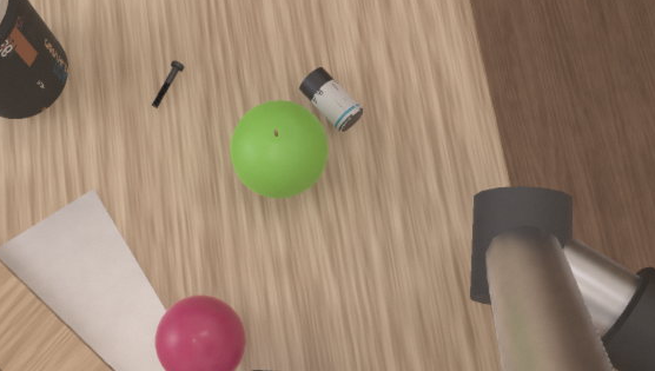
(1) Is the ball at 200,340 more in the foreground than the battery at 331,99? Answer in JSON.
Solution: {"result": true}
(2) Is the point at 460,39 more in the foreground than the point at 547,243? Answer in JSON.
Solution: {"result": false}
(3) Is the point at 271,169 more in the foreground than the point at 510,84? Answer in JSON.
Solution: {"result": true}
